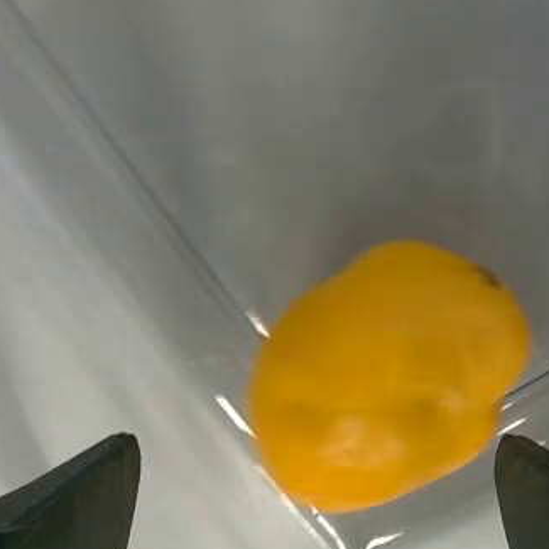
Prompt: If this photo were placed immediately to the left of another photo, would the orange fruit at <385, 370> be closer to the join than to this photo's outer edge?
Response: yes

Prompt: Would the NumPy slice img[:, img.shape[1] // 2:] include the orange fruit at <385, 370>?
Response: yes

